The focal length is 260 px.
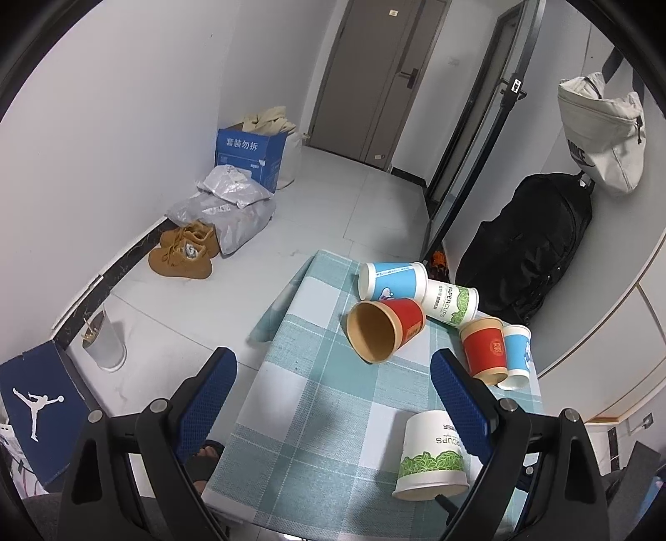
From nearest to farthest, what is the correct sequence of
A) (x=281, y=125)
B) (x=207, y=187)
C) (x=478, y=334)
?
1. (x=478, y=334)
2. (x=207, y=187)
3. (x=281, y=125)

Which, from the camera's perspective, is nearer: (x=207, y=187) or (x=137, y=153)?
(x=137, y=153)

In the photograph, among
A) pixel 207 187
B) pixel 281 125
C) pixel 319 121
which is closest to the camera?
pixel 207 187

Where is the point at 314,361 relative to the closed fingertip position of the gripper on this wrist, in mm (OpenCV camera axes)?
(-19, 50, 141)

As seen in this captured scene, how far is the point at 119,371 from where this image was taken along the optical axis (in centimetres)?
50.8

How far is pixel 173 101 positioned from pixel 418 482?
3.703 ft

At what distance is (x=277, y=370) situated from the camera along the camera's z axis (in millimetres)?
250

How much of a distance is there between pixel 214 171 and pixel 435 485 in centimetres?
125.0

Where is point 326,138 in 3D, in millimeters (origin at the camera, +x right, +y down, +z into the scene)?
(-55, -1417, 2224)

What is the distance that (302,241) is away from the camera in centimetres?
114.3

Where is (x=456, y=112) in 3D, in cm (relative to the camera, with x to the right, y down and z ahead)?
(111.0, -152.9, 172.9)

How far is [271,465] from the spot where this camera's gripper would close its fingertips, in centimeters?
14.5

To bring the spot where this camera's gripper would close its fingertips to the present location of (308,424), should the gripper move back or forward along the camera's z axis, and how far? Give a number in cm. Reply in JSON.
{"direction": "forward", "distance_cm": 8.8}

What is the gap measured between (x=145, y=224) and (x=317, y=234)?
2.580ft

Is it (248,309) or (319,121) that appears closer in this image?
(248,309)

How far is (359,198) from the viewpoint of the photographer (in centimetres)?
165.5

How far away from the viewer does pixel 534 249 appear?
419 mm

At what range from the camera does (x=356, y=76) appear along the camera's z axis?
5.742 ft

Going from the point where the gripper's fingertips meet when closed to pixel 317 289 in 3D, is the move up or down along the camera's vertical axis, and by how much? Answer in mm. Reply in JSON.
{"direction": "up", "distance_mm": 27}

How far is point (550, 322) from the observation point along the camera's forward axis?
0.444 meters

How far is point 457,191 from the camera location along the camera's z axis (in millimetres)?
1152

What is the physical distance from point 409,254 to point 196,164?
115.1 centimetres

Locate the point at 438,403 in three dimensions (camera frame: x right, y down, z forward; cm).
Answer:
(12.9, 14.6, 26.9)

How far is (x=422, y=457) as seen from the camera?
170 mm

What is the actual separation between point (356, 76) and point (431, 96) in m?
0.690
